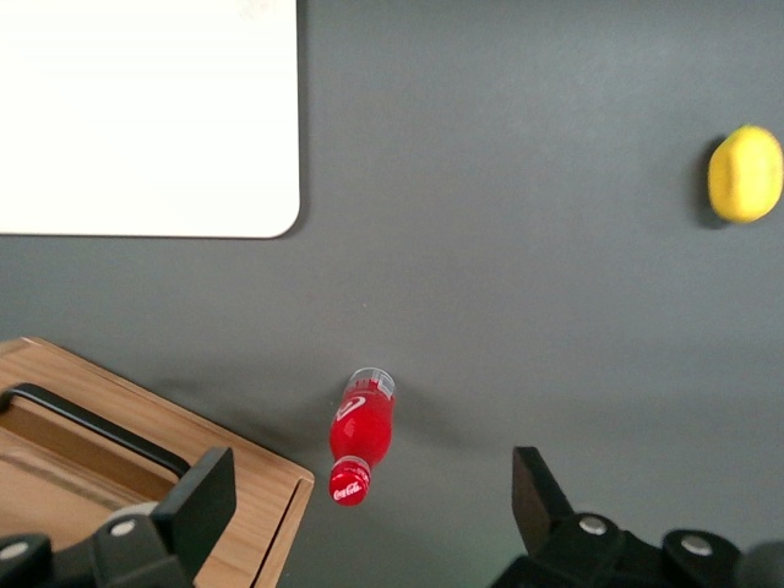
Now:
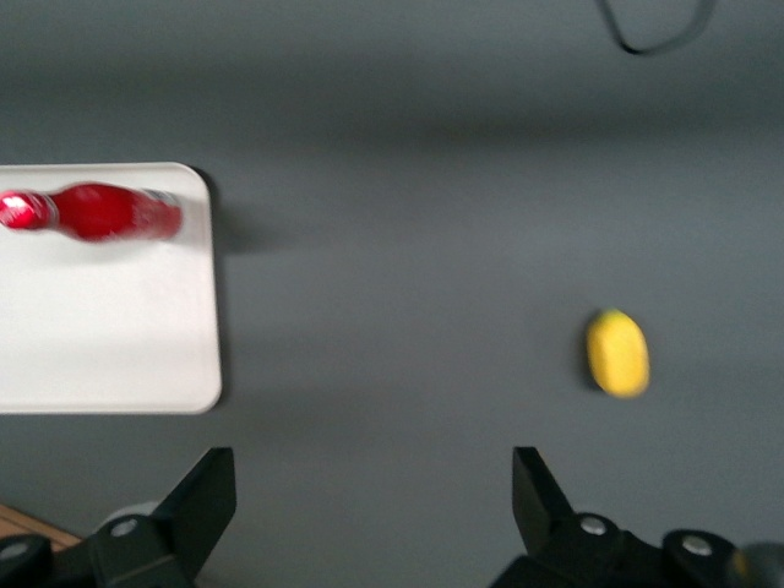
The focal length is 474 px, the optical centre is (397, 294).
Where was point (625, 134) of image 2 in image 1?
out of view
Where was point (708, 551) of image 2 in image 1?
on the gripper
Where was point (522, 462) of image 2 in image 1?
on the gripper
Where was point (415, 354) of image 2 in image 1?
[516, 180]
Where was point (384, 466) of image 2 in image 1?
[473, 307]
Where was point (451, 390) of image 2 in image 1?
[552, 222]
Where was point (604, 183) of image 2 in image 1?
out of view
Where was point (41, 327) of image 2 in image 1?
[97, 135]
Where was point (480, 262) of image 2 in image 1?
[593, 76]
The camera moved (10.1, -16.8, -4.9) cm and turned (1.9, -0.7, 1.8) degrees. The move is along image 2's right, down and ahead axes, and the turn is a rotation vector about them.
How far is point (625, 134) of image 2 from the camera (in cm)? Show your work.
Match in image 1: out of view, so can't triangulate
Depth by eye ≈ 49.0 cm
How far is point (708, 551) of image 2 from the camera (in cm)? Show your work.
Match in image 1: it moves with the camera, so can't triangulate
Depth by eye ≈ 8.5 cm
